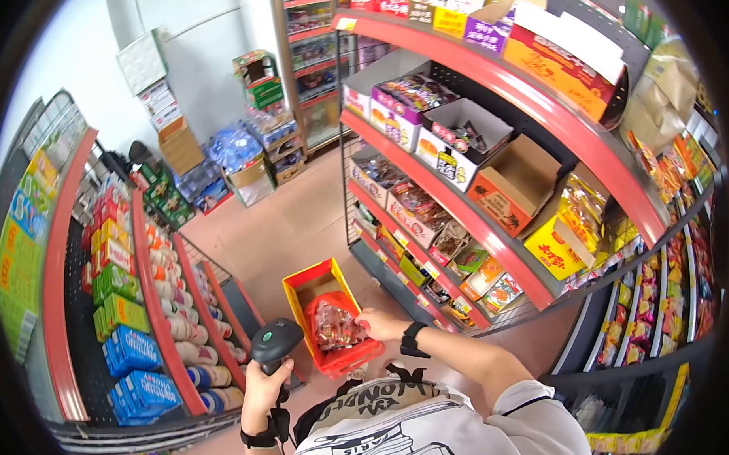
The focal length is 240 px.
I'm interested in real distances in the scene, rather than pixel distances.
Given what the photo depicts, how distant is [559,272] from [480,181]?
0.257m

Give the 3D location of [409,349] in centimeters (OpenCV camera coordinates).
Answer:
(9.0, 24.0, 42.9)

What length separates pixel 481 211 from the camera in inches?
18.72

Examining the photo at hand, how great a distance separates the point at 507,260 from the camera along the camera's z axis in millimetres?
443

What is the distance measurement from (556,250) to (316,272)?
742mm

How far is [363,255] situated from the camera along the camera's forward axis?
4.492ft

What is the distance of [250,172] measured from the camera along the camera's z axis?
4.929 feet

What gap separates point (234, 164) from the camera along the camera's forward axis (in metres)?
1.374

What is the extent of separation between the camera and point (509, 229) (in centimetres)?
43.5

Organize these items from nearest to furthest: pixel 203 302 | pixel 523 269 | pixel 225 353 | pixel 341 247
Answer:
1. pixel 523 269
2. pixel 225 353
3. pixel 203 302
4. pixel 341 247

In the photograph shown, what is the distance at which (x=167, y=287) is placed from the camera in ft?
1.723

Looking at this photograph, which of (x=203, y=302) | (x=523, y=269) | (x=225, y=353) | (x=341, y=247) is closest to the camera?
(x=523, y=269)

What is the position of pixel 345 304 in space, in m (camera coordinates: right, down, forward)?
(-0.066, 0.274, 0.829)

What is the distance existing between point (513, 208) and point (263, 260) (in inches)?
54.66

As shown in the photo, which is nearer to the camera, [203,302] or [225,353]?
[225,353]

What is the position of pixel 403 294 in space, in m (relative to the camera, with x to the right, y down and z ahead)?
(0.200, 0.348, 1.211)

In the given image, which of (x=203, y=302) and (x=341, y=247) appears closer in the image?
(x=203, y=302)

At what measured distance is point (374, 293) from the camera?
4.531 feet

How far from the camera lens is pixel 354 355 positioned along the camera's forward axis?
26.79 inches

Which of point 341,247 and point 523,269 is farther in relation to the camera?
point 341,247

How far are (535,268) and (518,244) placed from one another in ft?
0.214

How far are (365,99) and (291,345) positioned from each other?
0.574m

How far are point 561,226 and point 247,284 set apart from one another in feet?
5.049
